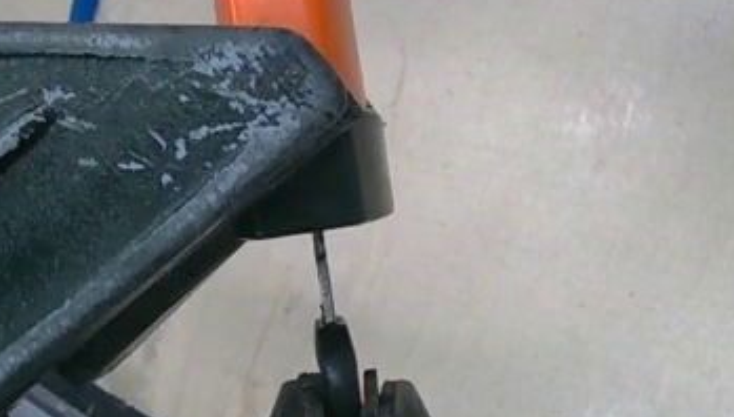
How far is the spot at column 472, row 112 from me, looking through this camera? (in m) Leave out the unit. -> 0.364
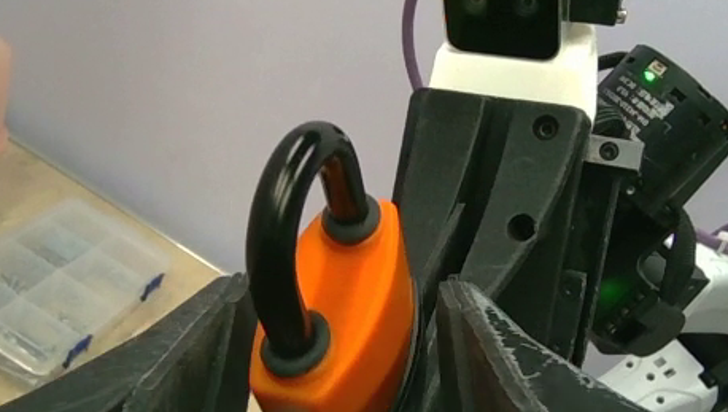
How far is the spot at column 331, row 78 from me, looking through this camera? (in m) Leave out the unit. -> 0.748
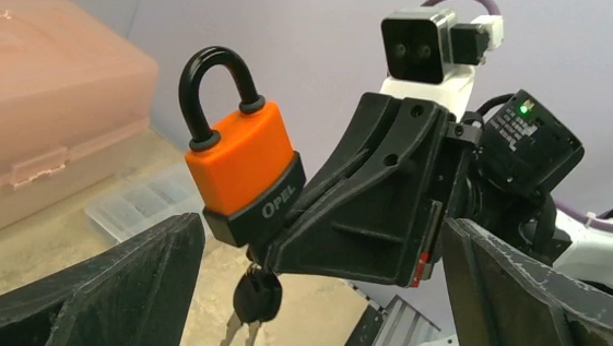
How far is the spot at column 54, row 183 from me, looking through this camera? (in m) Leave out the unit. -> 0.627
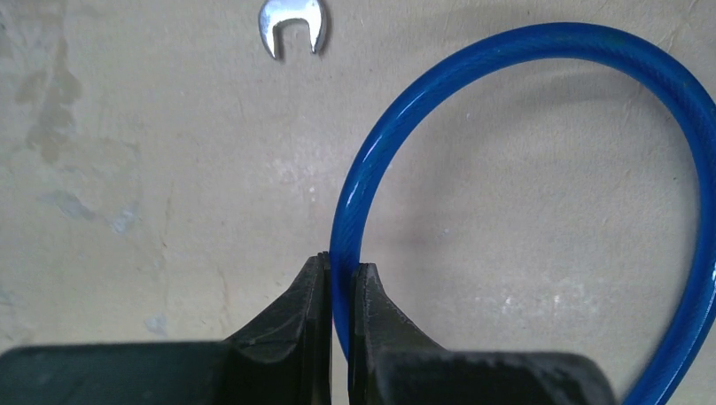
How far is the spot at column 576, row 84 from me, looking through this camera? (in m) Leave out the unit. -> 0.169
